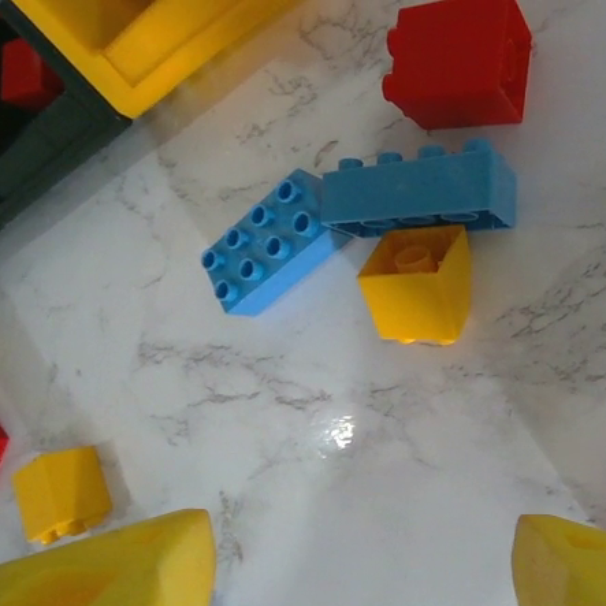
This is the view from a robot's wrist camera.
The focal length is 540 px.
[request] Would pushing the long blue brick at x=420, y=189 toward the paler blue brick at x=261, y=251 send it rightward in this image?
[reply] no
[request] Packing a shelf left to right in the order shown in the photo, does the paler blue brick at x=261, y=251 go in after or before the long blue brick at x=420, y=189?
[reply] before
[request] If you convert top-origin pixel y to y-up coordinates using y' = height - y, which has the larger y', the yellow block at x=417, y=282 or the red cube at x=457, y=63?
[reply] the red cube
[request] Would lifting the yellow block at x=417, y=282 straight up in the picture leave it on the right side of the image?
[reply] yes
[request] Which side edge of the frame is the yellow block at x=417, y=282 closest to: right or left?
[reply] right
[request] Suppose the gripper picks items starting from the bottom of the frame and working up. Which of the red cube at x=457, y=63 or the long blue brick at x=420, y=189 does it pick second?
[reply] the red cube
